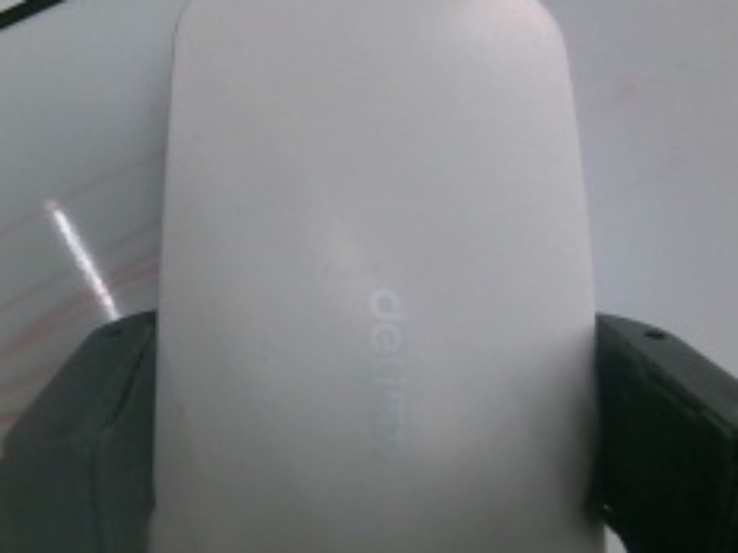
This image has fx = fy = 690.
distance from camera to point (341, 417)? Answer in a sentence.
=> It's 8.6 cm away.
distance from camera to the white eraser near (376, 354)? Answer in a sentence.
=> It's 8.9 cm away.
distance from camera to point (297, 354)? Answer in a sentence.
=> It's 8.8 cm away.
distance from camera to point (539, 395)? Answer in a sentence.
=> It's 9.1 cm away.
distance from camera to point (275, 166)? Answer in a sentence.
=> It's 9.5 cm away.
